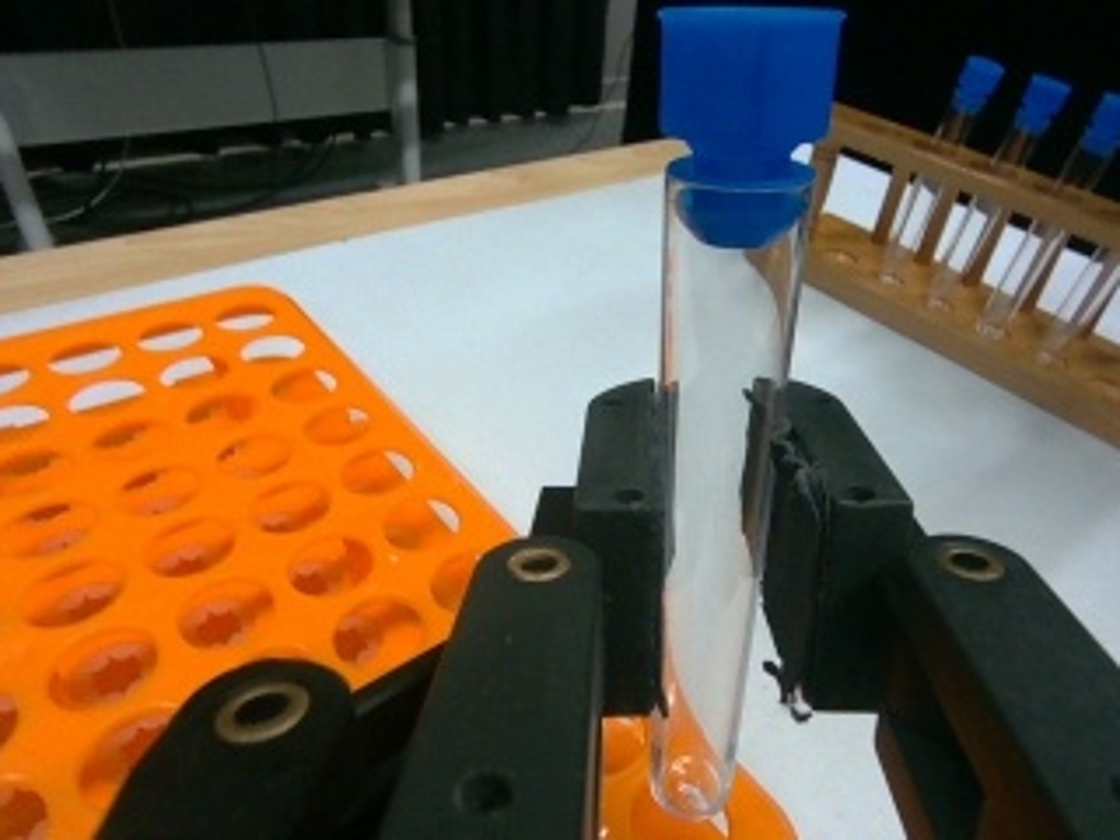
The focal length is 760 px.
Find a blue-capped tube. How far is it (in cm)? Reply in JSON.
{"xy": [1118, 113], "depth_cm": 30.8}
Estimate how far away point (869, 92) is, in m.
1.118
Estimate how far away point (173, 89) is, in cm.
144.6
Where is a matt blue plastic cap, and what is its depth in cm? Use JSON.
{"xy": [747, 57], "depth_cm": 6.0}
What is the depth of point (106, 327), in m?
0.229
